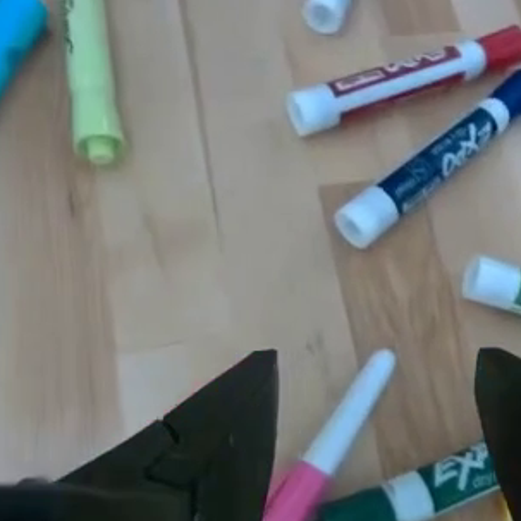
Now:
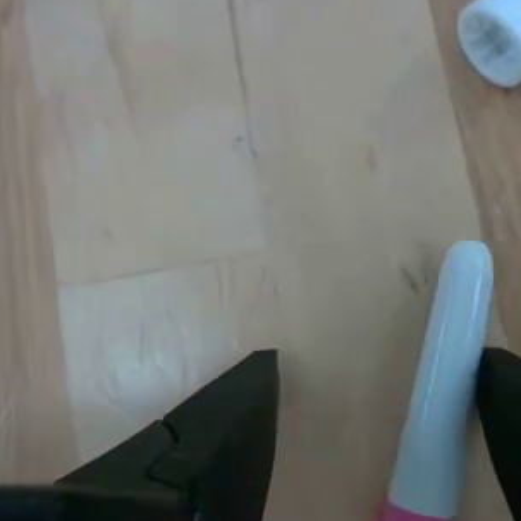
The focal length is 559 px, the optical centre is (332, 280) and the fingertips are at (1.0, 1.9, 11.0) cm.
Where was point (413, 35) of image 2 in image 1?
[309, 220]
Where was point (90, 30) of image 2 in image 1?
[134, 213]
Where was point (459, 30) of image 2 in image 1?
[335, 219]
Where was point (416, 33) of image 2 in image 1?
[311, 219]
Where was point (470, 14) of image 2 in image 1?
[339, 214]
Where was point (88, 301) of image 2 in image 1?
[134, 361]
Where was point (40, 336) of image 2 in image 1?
[105, 381]
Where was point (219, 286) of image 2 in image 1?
[207, 352]
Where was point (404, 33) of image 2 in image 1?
[307, 218]
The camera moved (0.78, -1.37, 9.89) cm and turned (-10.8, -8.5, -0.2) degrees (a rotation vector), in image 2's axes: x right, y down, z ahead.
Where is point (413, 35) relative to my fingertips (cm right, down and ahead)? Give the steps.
Same point in image 1: (309, 220)
Lens distortion: small
Corrected for the turn = (309, 220) rotated by (10.8, 8.5, 0.2) degrees = (394, 109)
Shift in y = 109 - 35 = 74 px
Pixels from centre = 109 - 280 = -171 px
Depth = (focal length * move down - pixels from centre * move ahead) / shift = (559 * (-1.37) - (-171) * 9.89) / 74 = (-765.83 - (-1691.19)) / 74 = 925.36 / 74 = 12.5 cm
Right of the camera = (x - centre x) * depth / focal length = (413 - 332) * 12.5 / 559 = 1.8 cm
Down from the camera = (y - centre y) * depth / focal length = (35 - 280) * 12.5 / 559 = -5.5 cm
From the fingertips = (right, down, depth) - fingertips = (1.8, -5.5, 12.5) - (1.0, 1.9, 11.0) = (0.8, -7.4, 1.5) cm
If I closed now, would that point be between the fingertips? no
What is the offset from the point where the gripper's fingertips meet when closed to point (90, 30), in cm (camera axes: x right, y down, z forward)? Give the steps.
Same point in image 1: (134, 213)
Lens distortion: small
Corrected for the turn = (134, 213) rotated by (10.8, 8.5, 0.2) degrees = (218, 107)
Shift in x = 218 - 90 = 128 px
Pixels from centre = 218 - 332 = -114 px
Depth = (focal length * move right - pixels from centre * move ahead) / shift = (559 * 0.78 - (-114) * 9.89) / 128 = (436.02 - (-1127.46)) / 128 = 1563.48 / 128 = 12.2 cm
Right of the camera = (x - centre x) * depth / focal length = (90 - 332) * 12.2 / 559 = -5.3 cm
Down from the camera = (y - centre y) * depth / focal length = (30 - 280) * 12.2 / 559 = -5.5 cm
From the fingertips = (right, down, depth) - fingertips = (-5.3, -5.5, 12.2) - (1.0, 1.9, 11.0) = (-6.3, -7.4, 1.2) cm
If I closed now, would that point be between the fingertips? no
